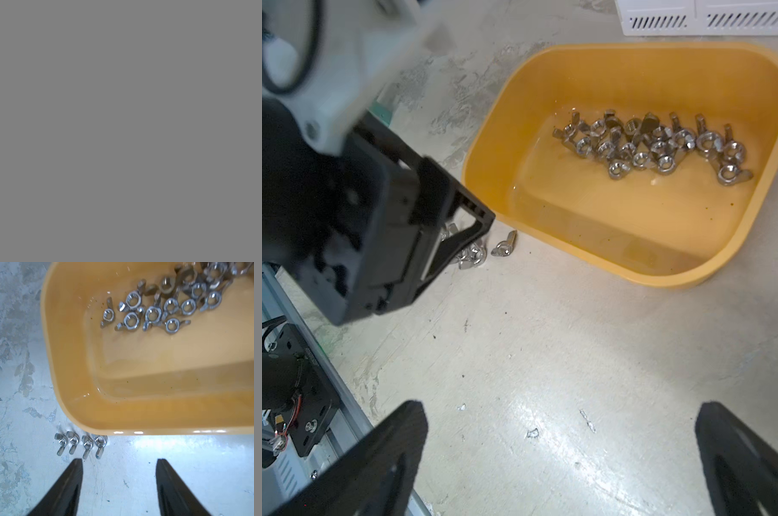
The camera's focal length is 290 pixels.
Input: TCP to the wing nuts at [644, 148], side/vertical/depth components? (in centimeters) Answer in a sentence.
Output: Shift 7.8 cm to the right, 4.9 cm up and 22.8 cm forward.
